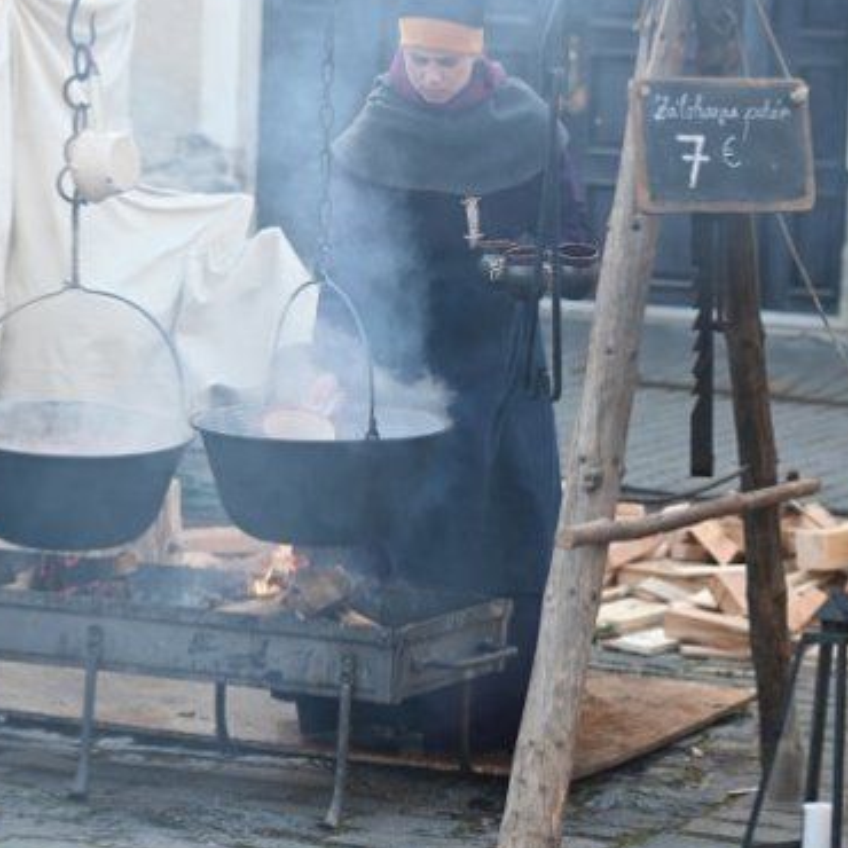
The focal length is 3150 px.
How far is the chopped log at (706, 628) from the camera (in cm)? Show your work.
Edge pixels: (663, 622), (749, 637)
Physical span ≈ 22.5 cm
Span in pixels = √((749 - 663)² + (637 - 622)²) = 87 px
Distance from the camera = focal length × physical span / span in pixels = 3150 × 22.5 / 87 = 814.7 cm
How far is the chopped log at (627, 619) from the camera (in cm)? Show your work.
Edge pixels: (596, 624), (665, 604)
Physical span ≈ 18.8 cm
Span in pixels = √((665 - 596)² + (624 - 604)²) = 72 px
Distance from the camera = focal length × physical span / span in pixels = 3150 × 18.8 / 72 = 822.5 cm
